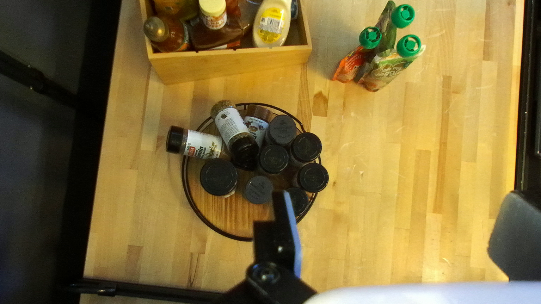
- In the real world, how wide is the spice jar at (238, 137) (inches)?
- Around 1.7 inches, I'd say.
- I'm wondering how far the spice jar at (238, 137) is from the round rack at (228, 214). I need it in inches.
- The distance is about 6.3 inches.
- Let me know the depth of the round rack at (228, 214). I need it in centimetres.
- Looks like 66.3 centimetres.
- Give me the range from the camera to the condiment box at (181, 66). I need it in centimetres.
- 62.3 centimetres.
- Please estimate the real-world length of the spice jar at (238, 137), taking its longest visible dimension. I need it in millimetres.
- Probably 131 millimetres.
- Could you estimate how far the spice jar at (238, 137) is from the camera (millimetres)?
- Roughly 571 millimetres.
